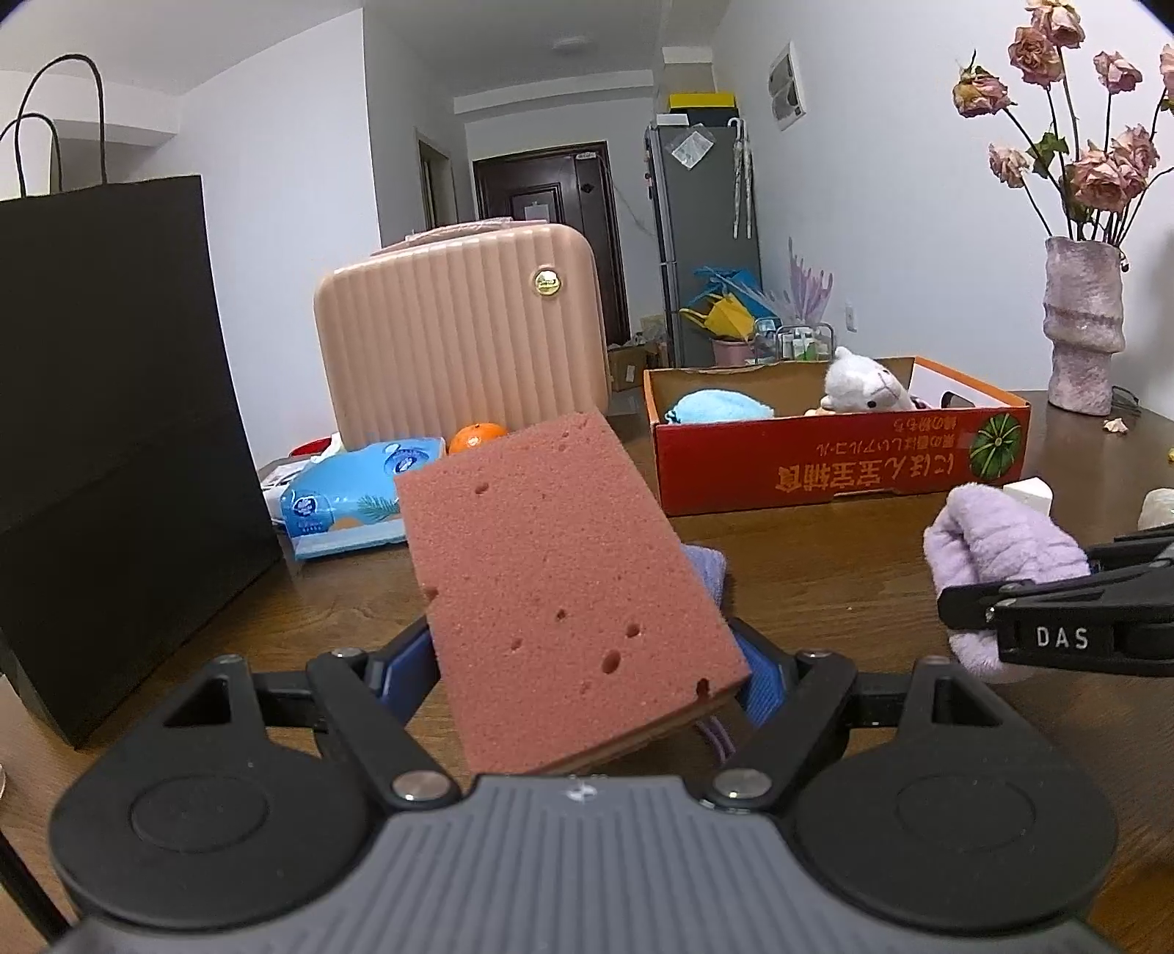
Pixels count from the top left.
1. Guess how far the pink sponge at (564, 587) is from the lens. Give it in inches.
5.2 inches
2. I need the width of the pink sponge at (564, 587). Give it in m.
0.066 meters
